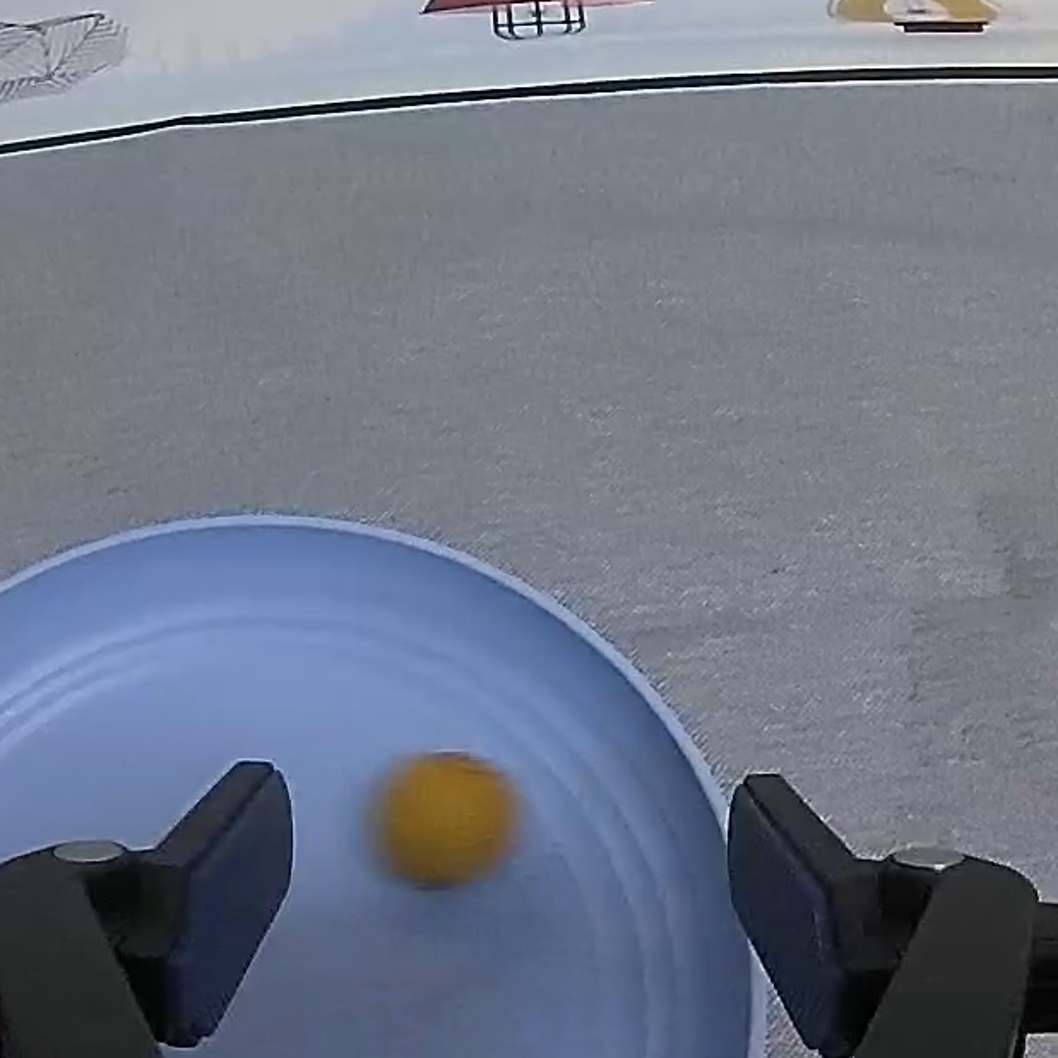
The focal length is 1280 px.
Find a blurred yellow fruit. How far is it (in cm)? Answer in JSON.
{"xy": [449, 817], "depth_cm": 23.8}
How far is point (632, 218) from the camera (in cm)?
36.5
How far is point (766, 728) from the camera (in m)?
0.262
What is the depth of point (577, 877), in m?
0.241
